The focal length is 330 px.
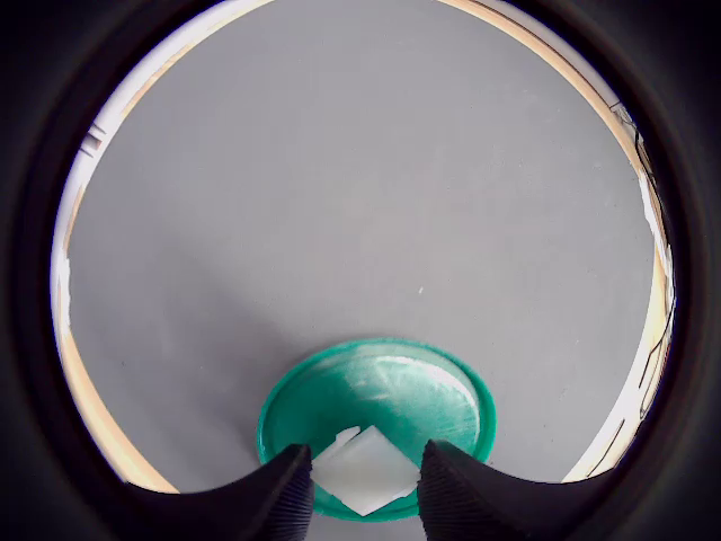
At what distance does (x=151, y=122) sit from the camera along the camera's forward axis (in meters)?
0.101

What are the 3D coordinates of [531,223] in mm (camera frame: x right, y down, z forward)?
(65, -22, 105)

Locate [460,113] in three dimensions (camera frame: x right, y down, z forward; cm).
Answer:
(4.0, -6.8, 10.7)

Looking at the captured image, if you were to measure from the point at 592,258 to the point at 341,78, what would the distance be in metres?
0.138

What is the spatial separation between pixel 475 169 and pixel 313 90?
7.2 centimetres

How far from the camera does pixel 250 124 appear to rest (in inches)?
4.05

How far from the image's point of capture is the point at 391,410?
0.312 ft

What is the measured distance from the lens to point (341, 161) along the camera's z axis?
103 mm

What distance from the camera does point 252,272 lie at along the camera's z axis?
10.0cm

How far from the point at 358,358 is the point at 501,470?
0.295ft

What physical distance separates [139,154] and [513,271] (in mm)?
181

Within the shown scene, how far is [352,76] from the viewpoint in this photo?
0.106 meters

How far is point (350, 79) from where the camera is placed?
106mm

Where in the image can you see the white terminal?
(363, 469)

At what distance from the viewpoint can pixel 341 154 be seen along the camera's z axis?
0.103 m
